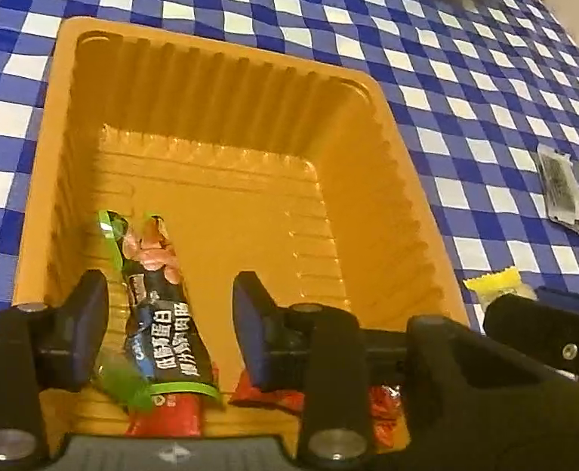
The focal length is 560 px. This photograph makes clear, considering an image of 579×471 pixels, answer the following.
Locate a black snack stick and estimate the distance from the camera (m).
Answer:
[162, 318], 0.255 m

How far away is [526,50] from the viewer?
2.158ft

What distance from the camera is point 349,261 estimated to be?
1.145 feet

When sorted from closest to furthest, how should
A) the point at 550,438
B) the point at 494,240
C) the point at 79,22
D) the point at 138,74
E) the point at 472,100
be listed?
the point at 550,438, the point at 79,22, the point at 138,74, the point at 494,240, the point at 472,100

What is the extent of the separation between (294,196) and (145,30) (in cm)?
14.5

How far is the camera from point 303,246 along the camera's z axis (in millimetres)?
352

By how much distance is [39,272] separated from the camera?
0.202 m

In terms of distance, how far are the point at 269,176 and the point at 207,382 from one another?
0.545 feet

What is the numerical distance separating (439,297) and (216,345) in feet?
0.388

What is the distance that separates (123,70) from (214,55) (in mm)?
57

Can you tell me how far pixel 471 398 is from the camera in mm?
76

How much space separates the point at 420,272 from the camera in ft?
0.991

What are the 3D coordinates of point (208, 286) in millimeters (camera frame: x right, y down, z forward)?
(-44, 29, 309)

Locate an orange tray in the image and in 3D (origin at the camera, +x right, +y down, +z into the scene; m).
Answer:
(68, 91), at (-0.111, -0.071, 0.260)

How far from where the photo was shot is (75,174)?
27.3 centimetres

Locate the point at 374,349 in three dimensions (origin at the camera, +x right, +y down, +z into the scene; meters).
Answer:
(0.016, 0.021, 0.100)

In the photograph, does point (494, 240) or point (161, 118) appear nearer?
point (161, 118)

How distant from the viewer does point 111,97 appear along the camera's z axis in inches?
12.88

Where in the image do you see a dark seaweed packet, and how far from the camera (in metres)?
[558,182], 0.470 metres

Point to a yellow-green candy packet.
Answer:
(502, 282)

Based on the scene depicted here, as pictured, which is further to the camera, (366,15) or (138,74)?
(366,15)
